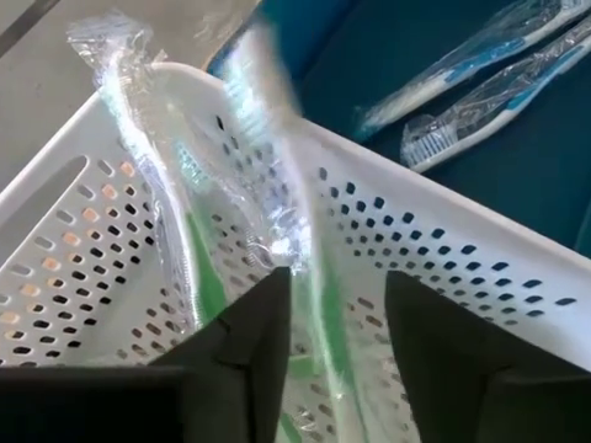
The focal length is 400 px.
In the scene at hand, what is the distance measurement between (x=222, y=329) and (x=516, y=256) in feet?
0.300

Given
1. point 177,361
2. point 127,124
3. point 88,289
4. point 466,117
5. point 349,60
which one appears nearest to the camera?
point 177,361

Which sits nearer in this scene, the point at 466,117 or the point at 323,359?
the point at 323,359

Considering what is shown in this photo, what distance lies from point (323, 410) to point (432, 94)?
16.6 cm

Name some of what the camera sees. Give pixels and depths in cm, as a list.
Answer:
- green-handled toothbrush [197, 289]: 12.5 cm

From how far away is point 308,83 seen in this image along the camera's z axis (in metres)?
0.227

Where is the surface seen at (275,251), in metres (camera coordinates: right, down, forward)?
(-0.006, 0.009, 0.125)

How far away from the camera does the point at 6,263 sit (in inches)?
4.87

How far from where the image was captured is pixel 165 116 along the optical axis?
126 mm

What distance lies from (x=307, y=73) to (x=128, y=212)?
0.418ft

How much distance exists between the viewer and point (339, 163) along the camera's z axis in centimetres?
12.4

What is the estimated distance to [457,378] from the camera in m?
0.067

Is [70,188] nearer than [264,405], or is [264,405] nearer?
[264,405]

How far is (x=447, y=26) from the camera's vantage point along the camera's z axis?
0.777 feet

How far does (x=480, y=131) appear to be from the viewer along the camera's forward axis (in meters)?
0.204

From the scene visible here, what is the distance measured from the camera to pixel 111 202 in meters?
0.153

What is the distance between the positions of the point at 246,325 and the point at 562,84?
0.241m

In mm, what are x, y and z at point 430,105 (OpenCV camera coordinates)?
(72, -62, 212)
